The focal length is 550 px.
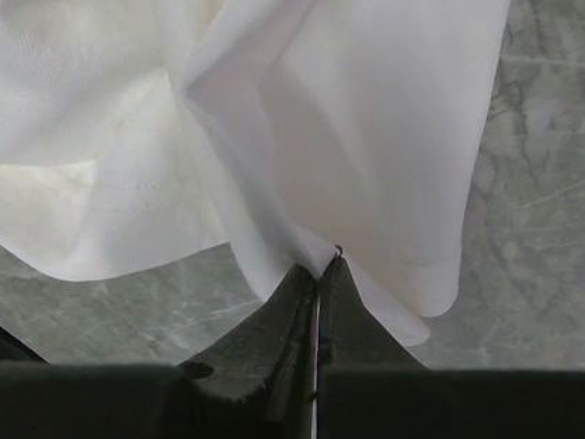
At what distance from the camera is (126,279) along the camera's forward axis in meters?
0.20

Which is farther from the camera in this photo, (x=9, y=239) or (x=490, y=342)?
(x=490, y=342)

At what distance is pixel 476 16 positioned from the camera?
0.422ft

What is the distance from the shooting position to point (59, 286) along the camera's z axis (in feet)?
0.68

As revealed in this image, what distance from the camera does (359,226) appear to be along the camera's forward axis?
0.17 metres

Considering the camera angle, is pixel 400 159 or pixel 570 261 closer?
pixel 400 159

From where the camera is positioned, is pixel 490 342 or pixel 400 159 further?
pixel 490 342

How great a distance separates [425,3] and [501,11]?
0.02 meters

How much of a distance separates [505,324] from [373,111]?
0.12m

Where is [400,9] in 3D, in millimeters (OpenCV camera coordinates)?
(26, -50, 129)

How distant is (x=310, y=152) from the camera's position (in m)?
0.15

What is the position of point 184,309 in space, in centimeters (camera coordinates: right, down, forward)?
(-4.1, 3.4, 21.6)

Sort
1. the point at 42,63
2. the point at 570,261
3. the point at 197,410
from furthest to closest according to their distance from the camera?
the point at 570,261, the point at 42,63, the point at 197,410

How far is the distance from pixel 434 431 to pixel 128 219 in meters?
0.12

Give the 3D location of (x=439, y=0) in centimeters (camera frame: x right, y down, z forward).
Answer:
(3.5, -5.2, 12.7)

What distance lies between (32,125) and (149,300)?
0.326ft

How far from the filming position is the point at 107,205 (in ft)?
0.46

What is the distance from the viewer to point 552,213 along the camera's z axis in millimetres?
179

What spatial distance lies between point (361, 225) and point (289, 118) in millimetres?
43

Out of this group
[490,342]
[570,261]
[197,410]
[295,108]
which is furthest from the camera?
[490,342]

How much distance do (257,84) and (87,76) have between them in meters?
0.04

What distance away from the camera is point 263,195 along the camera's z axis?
13.4cm

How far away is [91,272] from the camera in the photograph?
0.476 ft
